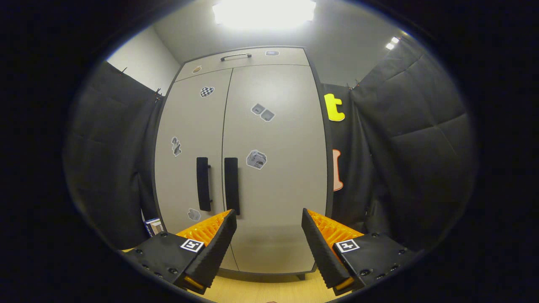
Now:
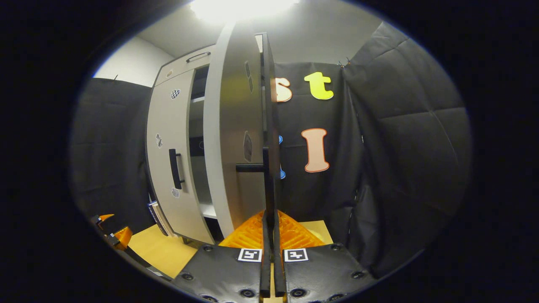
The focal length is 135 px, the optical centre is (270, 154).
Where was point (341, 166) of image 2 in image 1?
[353, 184]
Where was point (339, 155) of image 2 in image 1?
[350, 175]
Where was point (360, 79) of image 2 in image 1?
[370, 101]
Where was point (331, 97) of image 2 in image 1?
[343, 119]
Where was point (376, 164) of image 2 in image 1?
[386, 180]
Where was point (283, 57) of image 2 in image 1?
hidden
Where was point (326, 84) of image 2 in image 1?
[337, 106]
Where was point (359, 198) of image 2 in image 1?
[370, 212]
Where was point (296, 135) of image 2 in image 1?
hidden
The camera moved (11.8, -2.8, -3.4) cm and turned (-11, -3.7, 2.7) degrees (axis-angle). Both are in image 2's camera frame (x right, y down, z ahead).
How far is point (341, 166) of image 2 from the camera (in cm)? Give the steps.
Same point in image 1: (353, 184)
Lens distortion: too large to triangulate
Depth by eye ≈ 65.6 cm
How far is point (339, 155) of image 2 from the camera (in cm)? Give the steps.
Same point in image 1: (350, 175)
Lens distortion: too large to triangulate
Depth by eye ≈ 66.2 cm
